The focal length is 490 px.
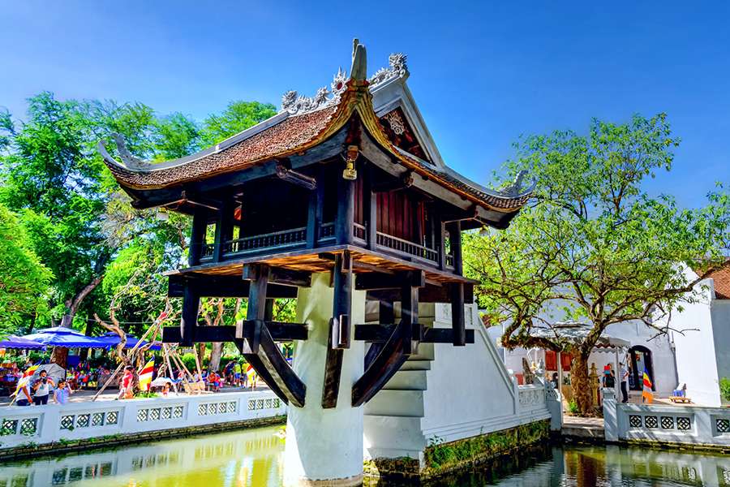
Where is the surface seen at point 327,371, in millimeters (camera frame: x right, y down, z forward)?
(-604, 2047, 7891)

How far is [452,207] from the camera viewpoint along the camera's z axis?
9.41 metres

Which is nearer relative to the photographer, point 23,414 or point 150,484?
point 150,484

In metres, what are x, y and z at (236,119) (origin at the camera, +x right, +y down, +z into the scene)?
(-6.03, -5.80, 23.11)

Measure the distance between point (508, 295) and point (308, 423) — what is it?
9348mm

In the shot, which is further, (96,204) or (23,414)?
(96,204)

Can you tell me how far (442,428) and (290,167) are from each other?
6539 millimetres

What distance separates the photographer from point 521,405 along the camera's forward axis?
1392 centimetres

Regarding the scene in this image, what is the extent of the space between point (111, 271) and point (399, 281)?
1689 cm

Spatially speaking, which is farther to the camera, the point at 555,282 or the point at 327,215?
the point at 555,282

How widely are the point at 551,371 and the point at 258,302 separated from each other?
2121 cm

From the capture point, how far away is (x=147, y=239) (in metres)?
21.3

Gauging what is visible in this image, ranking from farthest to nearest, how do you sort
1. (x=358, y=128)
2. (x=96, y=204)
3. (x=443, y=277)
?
(x=96, y=204), (x=443, y=277), (x=358, y=128)

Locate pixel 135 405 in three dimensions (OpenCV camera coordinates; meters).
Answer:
(-5.92, 4.17, 12.68)

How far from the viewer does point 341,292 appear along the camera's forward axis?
276 inches

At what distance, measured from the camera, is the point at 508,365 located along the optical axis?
24.5 m

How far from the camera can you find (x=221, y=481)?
29.3ft

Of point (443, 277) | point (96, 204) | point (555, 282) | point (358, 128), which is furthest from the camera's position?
point (96, 204)

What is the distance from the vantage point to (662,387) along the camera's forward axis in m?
23.0

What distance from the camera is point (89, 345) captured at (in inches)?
709

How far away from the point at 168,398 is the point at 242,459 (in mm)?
3918

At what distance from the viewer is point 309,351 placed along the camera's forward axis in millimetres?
8445

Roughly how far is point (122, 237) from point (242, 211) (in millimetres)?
13515
